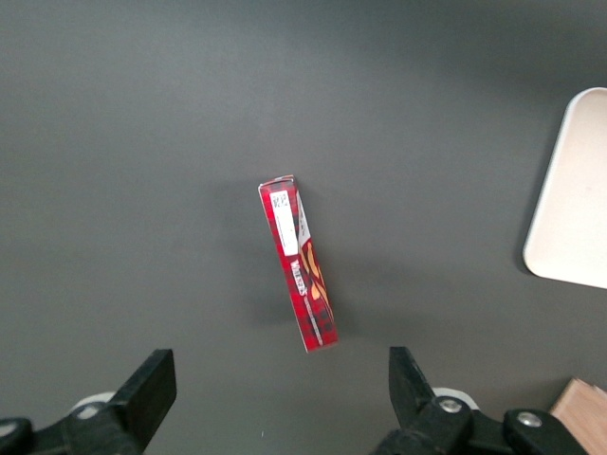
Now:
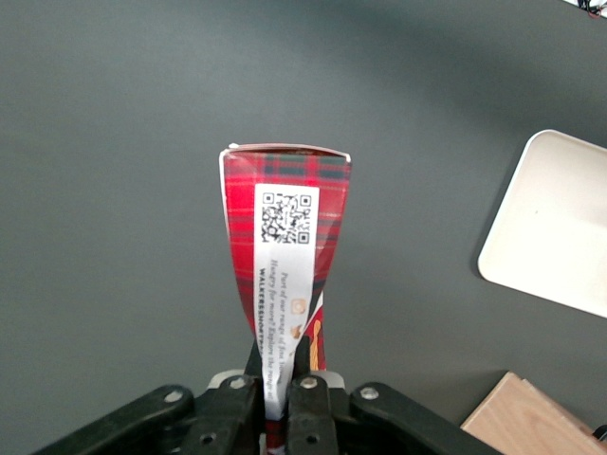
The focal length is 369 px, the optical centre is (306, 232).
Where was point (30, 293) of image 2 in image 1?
[22, 348]
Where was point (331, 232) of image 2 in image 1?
moved
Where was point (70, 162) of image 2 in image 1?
[44, 200]
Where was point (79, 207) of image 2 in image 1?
[60, 248]
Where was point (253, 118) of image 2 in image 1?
[240, 123]
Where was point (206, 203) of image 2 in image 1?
[199, 226]
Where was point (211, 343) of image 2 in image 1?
[227, 382]
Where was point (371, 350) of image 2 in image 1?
hidden
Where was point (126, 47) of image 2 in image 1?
[86, 62]
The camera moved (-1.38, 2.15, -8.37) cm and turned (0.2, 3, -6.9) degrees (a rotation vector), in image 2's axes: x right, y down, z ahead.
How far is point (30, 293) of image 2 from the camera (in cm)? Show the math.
Same point in image 1: (22, 348)
Lens distortion: small
Without the rotation = (22, 348) rotated by (-0.2, -3, 6.9) degrees = (-23, 317)
Shift in x = -23 - 30 = -53 px
Pixels from centre = -23 - 306 = -329 px
Depth = (focal length * move right - pixels from centre * move ahead) / shift = (369 * (-1.38) - (-329) * (-8.37)) / (-53) = (-509.22 - 2753.73) / (-53) = -3262.95 / (-53) = 61.6 cm
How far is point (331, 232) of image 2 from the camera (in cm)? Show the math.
Same point in image 1: it moved, so can't triangulate
Depth ~ 12.0 cm
